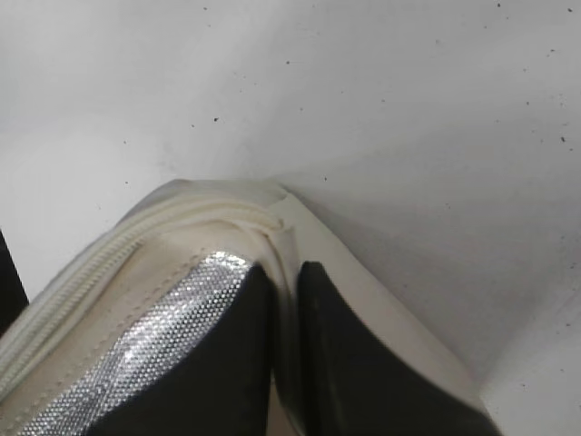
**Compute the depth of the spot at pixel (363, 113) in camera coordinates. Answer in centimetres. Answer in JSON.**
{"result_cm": 23.2}

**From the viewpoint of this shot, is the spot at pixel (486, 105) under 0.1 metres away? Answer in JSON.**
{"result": false}

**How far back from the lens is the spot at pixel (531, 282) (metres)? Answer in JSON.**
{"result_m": 0.217}

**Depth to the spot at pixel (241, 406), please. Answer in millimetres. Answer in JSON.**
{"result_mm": 61}

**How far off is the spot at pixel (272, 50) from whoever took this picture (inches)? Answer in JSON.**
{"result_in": 9.5}

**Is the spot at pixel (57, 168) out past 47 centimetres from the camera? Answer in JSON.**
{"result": false}

